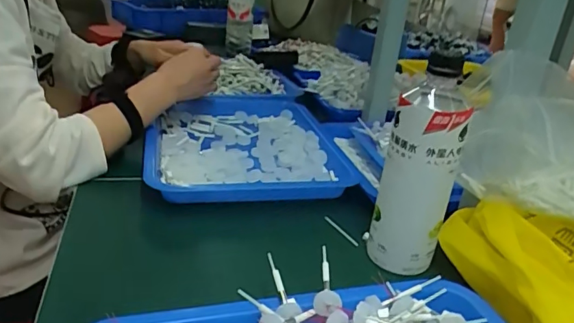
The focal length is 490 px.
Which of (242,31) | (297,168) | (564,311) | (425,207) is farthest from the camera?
(242,31)

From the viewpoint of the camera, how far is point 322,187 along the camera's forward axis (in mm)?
592

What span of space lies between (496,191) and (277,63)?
0.701m

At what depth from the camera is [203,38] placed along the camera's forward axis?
1.404 metres

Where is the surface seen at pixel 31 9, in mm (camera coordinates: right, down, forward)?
(-353, -211, 673)

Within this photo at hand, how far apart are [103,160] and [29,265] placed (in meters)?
0.264

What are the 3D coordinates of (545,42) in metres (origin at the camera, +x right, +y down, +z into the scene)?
(0.250, -0.115, 0.469)

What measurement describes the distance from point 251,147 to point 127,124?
18.1 cm

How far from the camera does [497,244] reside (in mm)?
458

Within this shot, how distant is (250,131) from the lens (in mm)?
779

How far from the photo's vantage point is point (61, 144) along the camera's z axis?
1.835ft

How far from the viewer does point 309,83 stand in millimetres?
922

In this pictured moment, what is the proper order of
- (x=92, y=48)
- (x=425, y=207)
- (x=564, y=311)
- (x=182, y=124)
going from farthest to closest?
(x=92, y=48)
(x=182, y=124)
(x=425, y=207)
(x=564, y=311)

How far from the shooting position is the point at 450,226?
0.494 meters

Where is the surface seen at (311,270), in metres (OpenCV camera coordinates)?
(0.027, 0.123, 0.548)

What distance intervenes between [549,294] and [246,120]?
1.868ft

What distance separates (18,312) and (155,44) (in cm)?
47.9

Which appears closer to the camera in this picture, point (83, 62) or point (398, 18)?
point (398, 18)

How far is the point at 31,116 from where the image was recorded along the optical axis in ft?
1.747

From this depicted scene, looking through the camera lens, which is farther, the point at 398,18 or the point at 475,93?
the point at 398,18

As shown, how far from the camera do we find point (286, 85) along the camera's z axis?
1.018 metres

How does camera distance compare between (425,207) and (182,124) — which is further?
(182,124)

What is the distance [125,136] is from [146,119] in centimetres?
4.3
